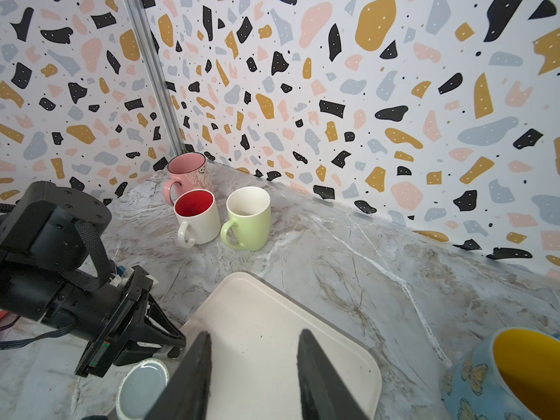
Input: How far away does the point at column 141, row 382 sit from the point where this was shot (cm)? Return JSON.
Output: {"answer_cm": 23.6}
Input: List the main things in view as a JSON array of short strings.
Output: ["robot gripper", "pink mug", "white mug with red inside", "green mug", "blue mug with yellow inside", "tray", "marbled tabletop", "patterned wall panels"]
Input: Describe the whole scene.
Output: Several colourful mugs and a pale, flat tray sit on a grey marbled surface. A black robot gripper reaches in from the left, and the dark fingers of another gripper show at the bottom edge. Behind them are white panels with a terrazzo-like pattern in black, mustard, pink and grey.
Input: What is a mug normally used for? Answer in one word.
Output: Drinking
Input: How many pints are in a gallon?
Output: Eight pints
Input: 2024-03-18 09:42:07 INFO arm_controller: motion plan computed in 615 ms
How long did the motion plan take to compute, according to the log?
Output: The motion plan took 615 ms to compute.
Input: How far do you reckon the spot at pixel column 263, row 65 is from the spot at pixel column 29, row 160 (cm)? Return JSON.
Output: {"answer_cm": 56.8}
Input: Depth to the butterfly mug at column 523, row 378, please. I need it in cm. Return JSON.
Output: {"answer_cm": 28.9}
Input: Tell me how far it is between the point at column 141, row 382 and the butterfly mug at column 523, row 378. I need it in cm. Return JSON.
Output: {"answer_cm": 41.4}
